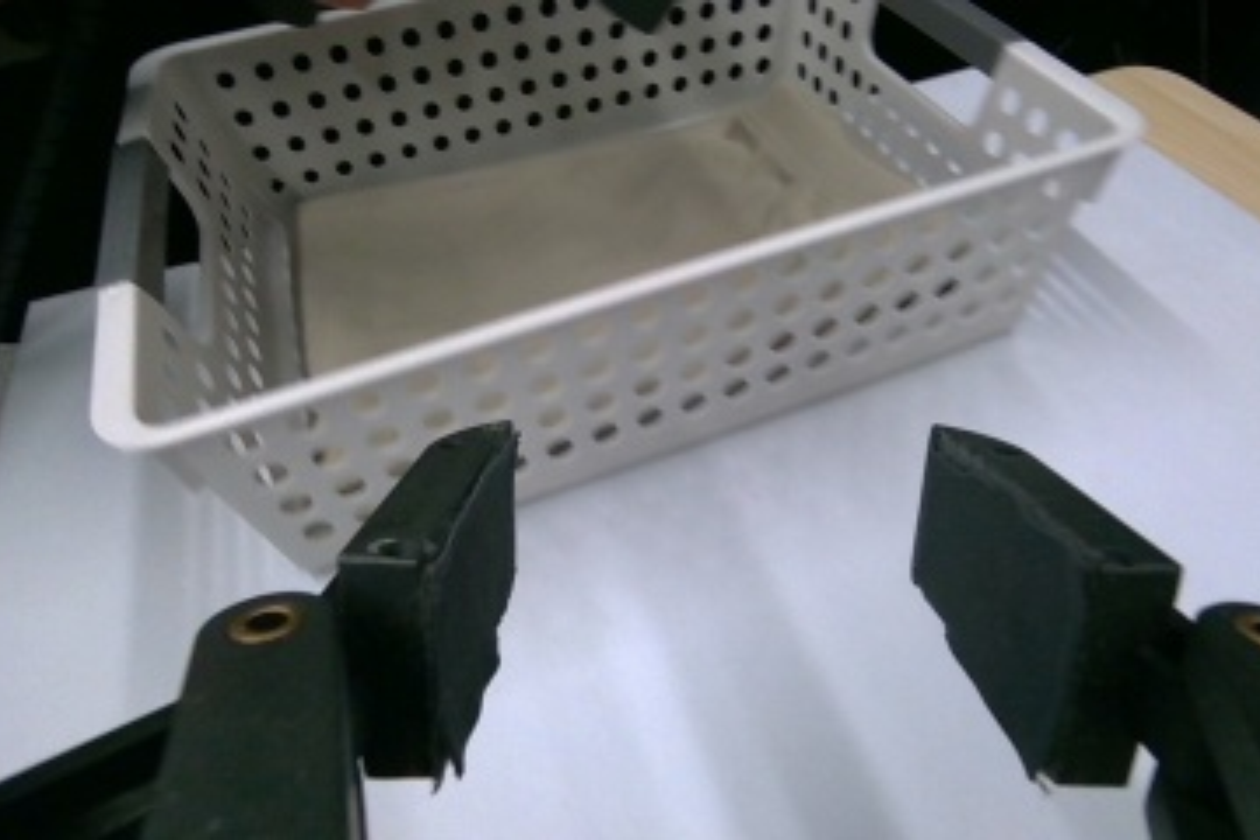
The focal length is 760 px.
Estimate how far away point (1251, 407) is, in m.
0.26
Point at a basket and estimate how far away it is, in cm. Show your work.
Position in the image: (638, 334)
Endpoints: (97, 338), (1134, 135)
Apparent span = sqrt((1134 - 97)^2 + (338 - 135)^2) = 1057 px
Physical span ≈ 29.1 cm
Depth = focal length * physical span / apparent span = 760 * 29.1 / 1057 = 20.9 cm
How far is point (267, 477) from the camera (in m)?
0.20
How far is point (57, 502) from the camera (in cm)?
26.8
